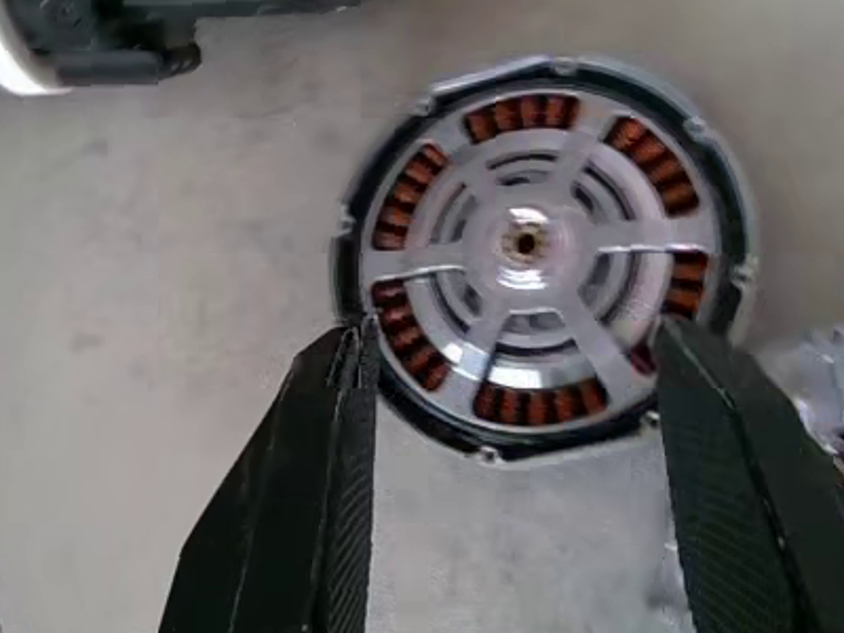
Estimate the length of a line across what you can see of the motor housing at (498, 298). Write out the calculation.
Physical size: about 9.0 cm
Endpoints: (395, 409), (682, 102)
Size in pixels = sqrt((682 - 395)^2 + (409 - 102)^2) = 420 px
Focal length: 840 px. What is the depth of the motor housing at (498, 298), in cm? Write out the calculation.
Distance = focal length * physical size / size in pixels = 840 * 9.0 / 420 = 18.0 cm
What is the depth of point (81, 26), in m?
0.205
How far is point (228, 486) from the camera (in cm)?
7.1
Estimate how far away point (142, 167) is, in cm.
26.3
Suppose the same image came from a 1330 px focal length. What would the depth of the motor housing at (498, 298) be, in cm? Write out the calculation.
Distance = focal length * physical size / size in pixels = 1330 * 9.0 / 420 = 28.5 cm
